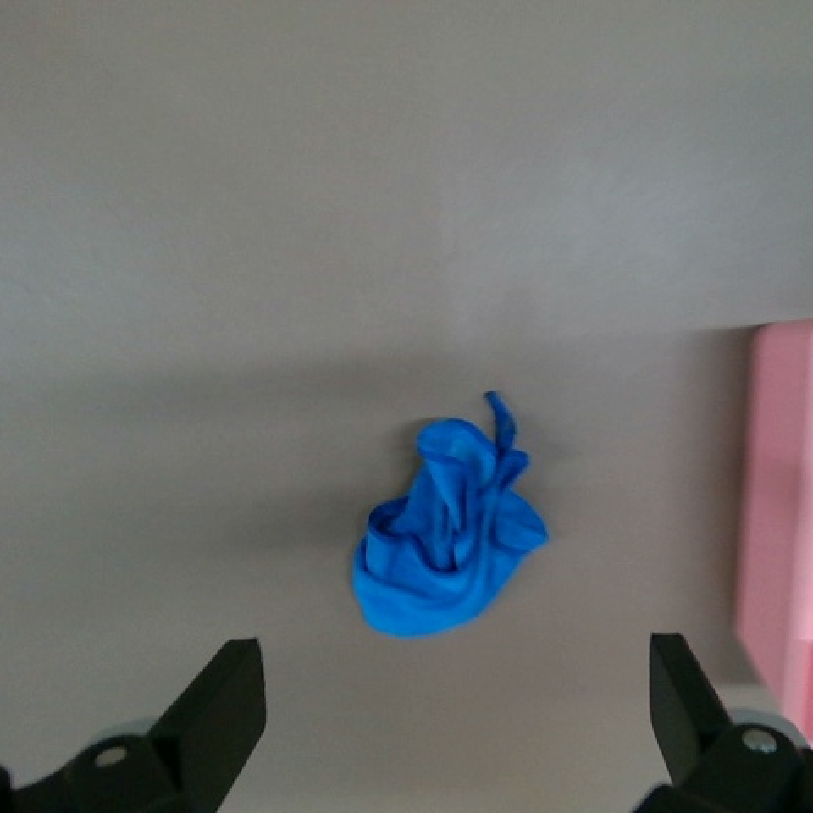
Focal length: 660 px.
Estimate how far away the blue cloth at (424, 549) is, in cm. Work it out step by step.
Real size ~ 14.5 cm
Edge pixels: (365, 615), (517, 449)
Apparent size = sqrt((517 - 365)**2 + (615 - 449)**2) = 225 px
Depth = focal length * real size / apparent size = 660 * 14.5 / 225 = 42.5 cm
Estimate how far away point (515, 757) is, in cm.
45.7
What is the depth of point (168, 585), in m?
0.430
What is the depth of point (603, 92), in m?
0.383
